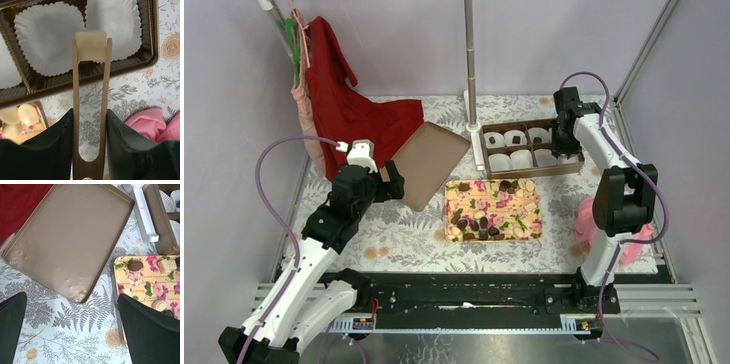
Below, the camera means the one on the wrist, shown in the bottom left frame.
For the tray at (174, 296), what's the left/right correction for the gripper (metres)? No need to be exact. 0.25m right
what's the forward distance to the tray at (174, 296) from the fingertips along the tool axis
I need it in metres. No need to be exact. ~0.14m
